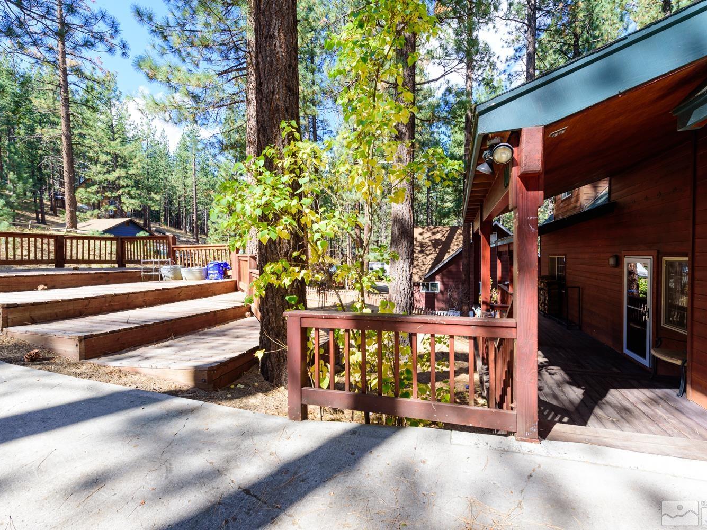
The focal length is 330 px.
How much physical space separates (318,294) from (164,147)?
5639cm

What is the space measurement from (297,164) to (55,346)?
324 centimetres

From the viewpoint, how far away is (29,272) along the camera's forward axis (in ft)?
20.6

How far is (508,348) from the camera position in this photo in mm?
2559

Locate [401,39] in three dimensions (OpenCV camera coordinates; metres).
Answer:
(0.40, -1.86, 2.67)

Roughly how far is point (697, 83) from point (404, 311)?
4.98 meters

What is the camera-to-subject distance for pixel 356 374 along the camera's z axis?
2.96 m

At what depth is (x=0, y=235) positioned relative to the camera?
6421 mm

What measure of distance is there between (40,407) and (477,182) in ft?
15.1

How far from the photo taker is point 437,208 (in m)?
26.6

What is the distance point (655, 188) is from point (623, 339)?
2427 millimetres

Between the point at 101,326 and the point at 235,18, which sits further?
the point at 235,18

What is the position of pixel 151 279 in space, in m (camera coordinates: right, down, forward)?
(-4.88, 0.36, 8.12)

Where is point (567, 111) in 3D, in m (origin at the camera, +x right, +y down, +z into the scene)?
(1.36, -0.97, 2.00)

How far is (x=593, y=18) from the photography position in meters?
10.4

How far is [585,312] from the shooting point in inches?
272

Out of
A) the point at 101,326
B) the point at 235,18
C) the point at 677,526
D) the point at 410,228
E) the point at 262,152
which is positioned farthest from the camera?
the point at 235,18

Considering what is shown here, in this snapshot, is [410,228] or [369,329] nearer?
[369,329]

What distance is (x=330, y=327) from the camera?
2569mm

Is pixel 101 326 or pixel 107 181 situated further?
pixel 107 181

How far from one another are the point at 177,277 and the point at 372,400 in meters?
7.63

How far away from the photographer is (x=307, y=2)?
918 centimetres

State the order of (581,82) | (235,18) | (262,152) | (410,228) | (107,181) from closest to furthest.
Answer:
(581,82) → (262,152) → (410,228) → (235,18) → (107,181)
